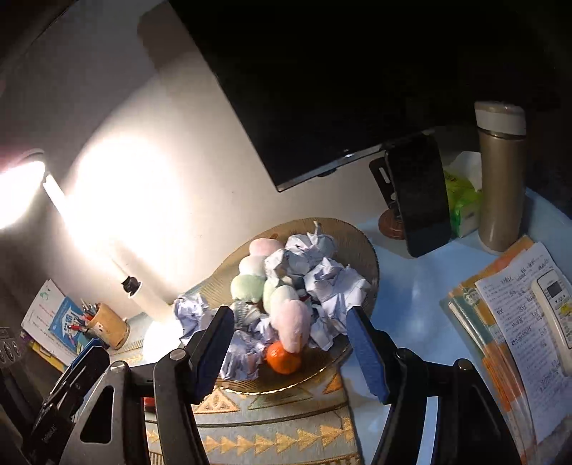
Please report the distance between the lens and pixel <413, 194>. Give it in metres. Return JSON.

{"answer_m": 0.256}

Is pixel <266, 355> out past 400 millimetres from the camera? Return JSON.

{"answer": false}

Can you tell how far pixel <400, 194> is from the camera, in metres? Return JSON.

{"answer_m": 0.258}

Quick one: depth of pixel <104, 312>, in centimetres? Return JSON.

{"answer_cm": 43.5}

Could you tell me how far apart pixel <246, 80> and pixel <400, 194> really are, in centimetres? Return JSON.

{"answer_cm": 23.3}

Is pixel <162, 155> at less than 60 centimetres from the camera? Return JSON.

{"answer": true}

